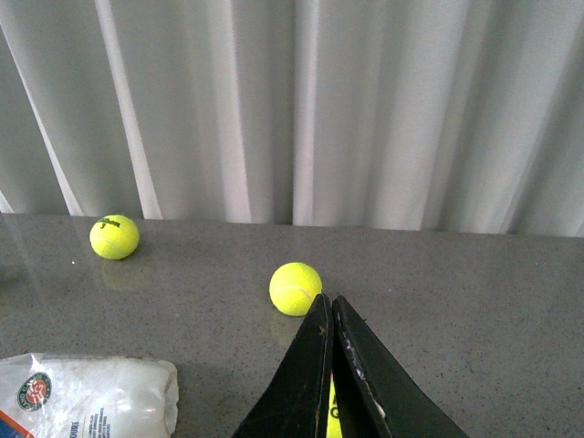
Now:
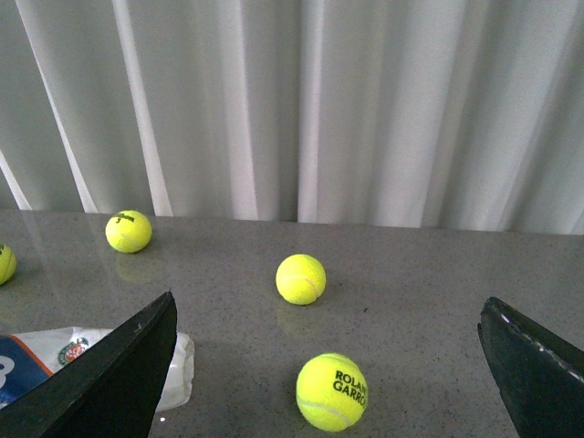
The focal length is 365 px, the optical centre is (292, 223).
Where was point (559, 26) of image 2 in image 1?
[569, 19]
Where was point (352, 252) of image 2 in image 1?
[350, 257]
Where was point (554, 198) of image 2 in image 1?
[558, 199]
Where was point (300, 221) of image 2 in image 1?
[295, 223]
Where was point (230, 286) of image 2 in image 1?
[221, 296]
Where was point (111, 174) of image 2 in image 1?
[97, 176]
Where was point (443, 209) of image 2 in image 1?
[443, 211]
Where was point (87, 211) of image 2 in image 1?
[72, 213]
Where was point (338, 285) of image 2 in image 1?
[335, 293]
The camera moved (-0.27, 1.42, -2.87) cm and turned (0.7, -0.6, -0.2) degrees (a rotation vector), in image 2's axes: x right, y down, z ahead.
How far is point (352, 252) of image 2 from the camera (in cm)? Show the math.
Same point in image 1: (350, 257)
Lens distortion: small
With the camera's turn undone = (350, 257) rotated by (-0.7, 0.6, 0.2) degrees = (354, 262)
Parallax in y = 262 − 252 = 10 px
Pixels from centre = 262 − 223 = 39 px
Depth = (focal length × move down − pixels from centre × move ahead) / parallax = (365 × 1.42 − 39 × (-2.87)) / 10 = (518.3 − (-111.93)) / 10 = 630.23 / 10 = 63.0 cm
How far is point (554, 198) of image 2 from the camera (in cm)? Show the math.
Same point in image 1: (558, 199)
Lens distortion: small
With the camera's turn undone = (558, 199) rotated by (-0.7, 0.6, 0.2) degrees = (564, 204)
Parallax in x = 564 − 554 = 10 px
Pixels from centre = 564 − 292 = 272 px
Depth = (focal length × move right − pixels from centre × move ahead) / parallax = (365 × (-0.27) − 272 × (-2.87)) / 10 = (-98.55 − (-780.64)) / 10 = 682.09 / 10 = 68.2 cm
